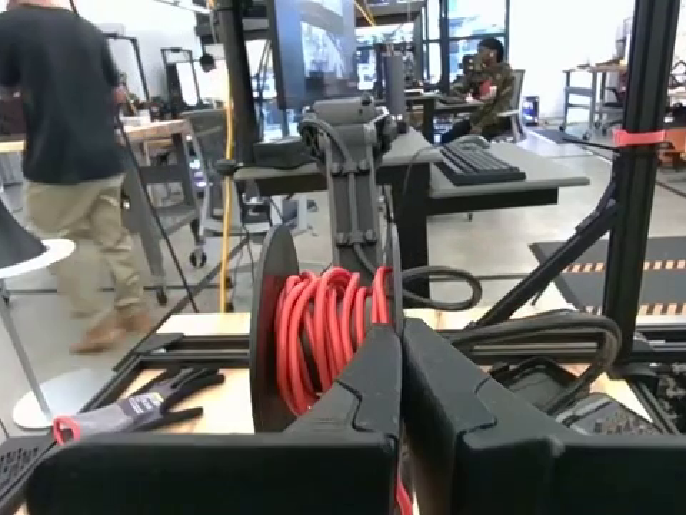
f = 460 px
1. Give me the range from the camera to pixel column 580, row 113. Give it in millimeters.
5583 millimeters
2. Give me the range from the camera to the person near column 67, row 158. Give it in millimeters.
2075 millimeters
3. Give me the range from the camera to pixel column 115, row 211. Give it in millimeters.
2335 millimeters
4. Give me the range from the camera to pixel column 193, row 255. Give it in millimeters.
3393 millimeters
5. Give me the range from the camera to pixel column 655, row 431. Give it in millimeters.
509 millimeters
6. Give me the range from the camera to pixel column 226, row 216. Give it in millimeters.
1190 millimeters
